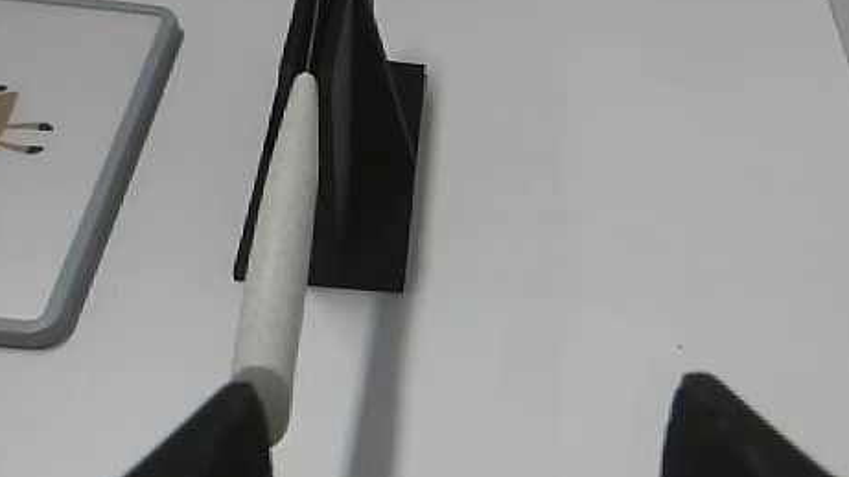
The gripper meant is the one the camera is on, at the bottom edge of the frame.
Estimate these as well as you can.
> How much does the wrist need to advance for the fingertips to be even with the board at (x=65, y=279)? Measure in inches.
About 10.4 inches along the axis.
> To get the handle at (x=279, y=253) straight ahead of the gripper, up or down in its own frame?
It's down.
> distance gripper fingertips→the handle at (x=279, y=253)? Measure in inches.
I'd put it at 6.9 inches.
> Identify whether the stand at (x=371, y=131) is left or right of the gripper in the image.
left
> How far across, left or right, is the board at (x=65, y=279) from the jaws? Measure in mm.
That's 174 millimetres to the left.
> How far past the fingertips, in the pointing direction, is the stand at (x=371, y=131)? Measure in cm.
The stand at (x=371, y=131) is 33.4 centimetres ahead.
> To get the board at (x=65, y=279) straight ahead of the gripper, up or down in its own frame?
You'd move down.
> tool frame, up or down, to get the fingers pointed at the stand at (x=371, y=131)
You'd move down.
